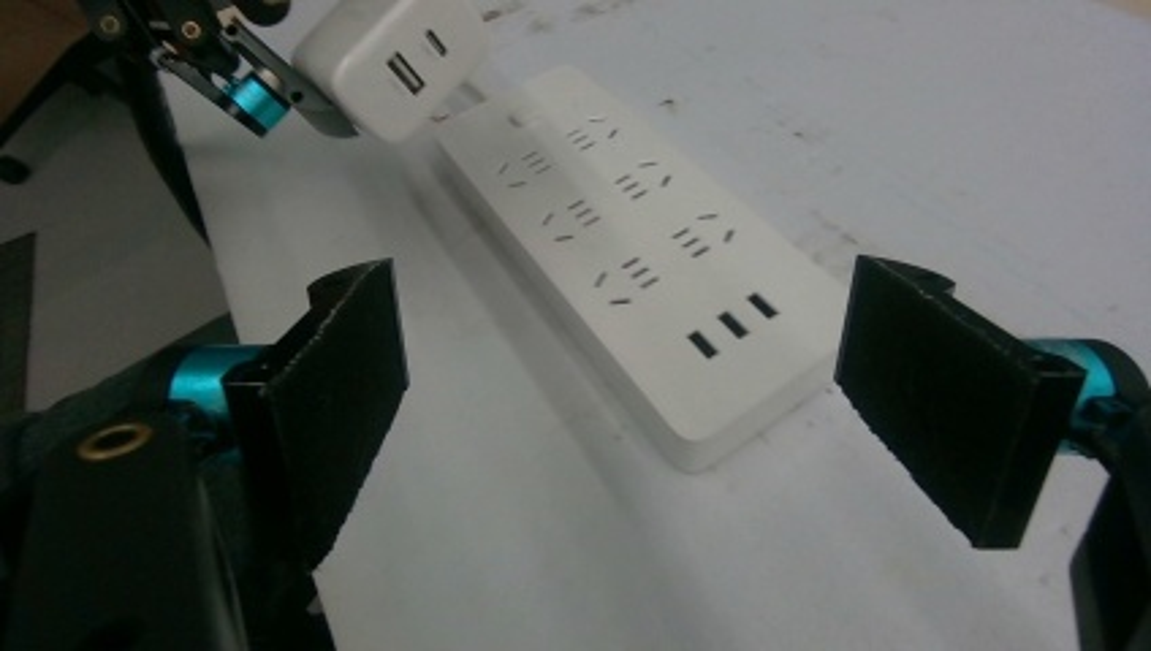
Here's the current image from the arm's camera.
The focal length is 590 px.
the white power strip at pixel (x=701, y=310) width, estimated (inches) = 3.4
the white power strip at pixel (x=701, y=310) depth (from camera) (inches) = 8.6
